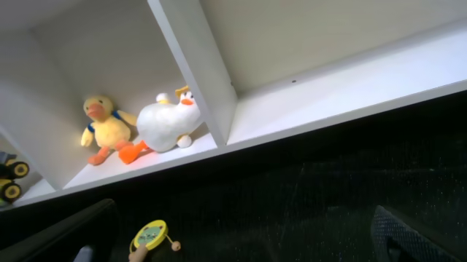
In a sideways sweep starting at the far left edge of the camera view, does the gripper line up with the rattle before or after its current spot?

before

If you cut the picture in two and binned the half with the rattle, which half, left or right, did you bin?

left

